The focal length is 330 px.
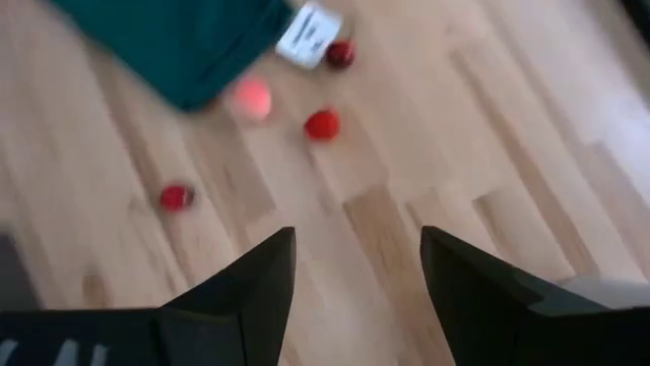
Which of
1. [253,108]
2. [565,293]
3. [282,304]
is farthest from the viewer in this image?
[253,108]

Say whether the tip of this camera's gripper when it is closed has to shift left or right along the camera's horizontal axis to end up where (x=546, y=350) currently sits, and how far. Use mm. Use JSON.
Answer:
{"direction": "right", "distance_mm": 24}

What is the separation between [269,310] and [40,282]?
0.916ft

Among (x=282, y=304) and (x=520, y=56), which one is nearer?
(x=282, y=304)

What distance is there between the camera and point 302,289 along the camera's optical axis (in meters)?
0.249

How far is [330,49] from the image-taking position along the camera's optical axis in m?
0.251

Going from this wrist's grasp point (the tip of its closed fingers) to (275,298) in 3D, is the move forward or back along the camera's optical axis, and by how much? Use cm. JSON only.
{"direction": "back", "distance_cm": 2.8}

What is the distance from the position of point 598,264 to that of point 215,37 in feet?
1.129

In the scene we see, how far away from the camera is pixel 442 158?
25.8cm

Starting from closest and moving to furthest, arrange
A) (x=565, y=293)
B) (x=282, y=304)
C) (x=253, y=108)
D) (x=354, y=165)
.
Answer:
(x=565, y=293) → (x=282, y=304) → (x=253, y=108) → (x=354, y=165)

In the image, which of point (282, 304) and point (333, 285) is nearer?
point (282, 304)

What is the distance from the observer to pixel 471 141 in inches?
10.20

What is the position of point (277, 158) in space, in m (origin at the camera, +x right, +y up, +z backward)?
(-0.042, 0.019, -0.260)

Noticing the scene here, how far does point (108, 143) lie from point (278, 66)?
15.1 centimetres

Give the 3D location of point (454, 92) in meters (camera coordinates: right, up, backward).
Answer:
(0.099, 0.073, -0.264)

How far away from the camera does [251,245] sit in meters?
0.253

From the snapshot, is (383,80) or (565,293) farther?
(383,80)

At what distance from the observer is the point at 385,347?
244 mm

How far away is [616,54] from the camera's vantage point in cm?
26.5

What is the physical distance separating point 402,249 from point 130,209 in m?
0.215

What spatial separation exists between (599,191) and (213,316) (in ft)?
0.997

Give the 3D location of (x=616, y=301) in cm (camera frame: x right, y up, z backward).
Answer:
(19.2, -8.0, -22.0)

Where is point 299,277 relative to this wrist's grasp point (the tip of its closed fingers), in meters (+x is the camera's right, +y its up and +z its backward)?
(-0.035, -0.053, -0.141)

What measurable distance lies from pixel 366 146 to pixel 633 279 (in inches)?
8.82

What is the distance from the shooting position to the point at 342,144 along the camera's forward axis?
261mm

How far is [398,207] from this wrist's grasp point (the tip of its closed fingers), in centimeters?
15.1

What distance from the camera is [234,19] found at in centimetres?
25.9
